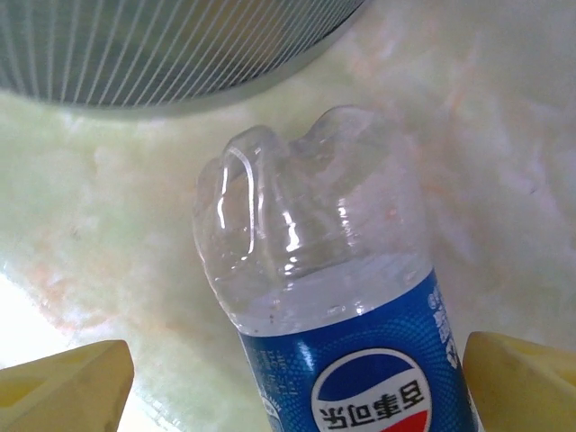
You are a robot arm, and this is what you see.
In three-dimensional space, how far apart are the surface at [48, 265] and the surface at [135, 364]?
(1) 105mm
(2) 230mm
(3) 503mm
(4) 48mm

4

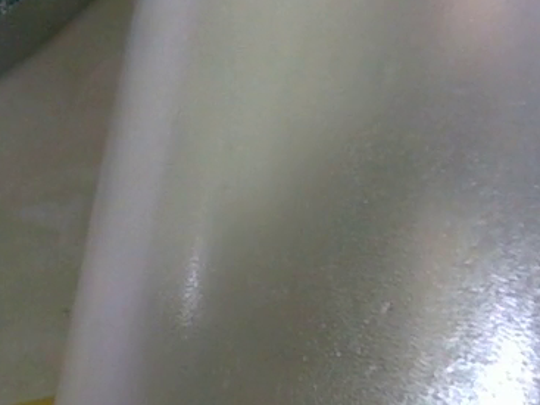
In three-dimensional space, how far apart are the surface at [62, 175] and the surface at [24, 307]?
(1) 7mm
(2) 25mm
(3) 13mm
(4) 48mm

2

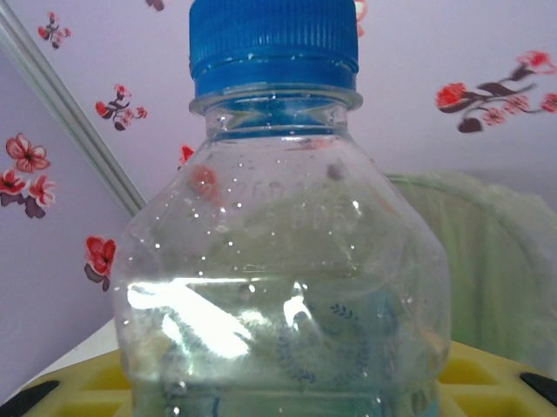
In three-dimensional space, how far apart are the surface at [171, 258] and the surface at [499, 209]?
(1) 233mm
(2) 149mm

1

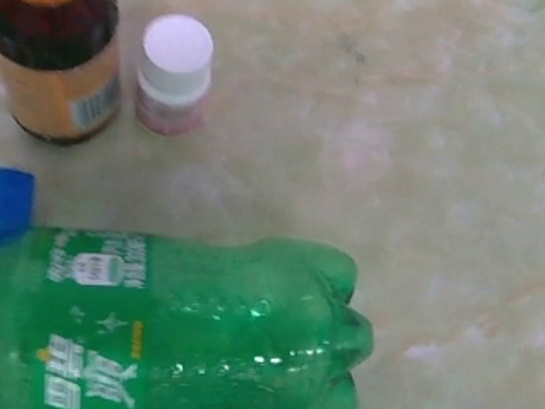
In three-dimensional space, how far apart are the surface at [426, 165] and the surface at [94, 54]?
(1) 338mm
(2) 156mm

2

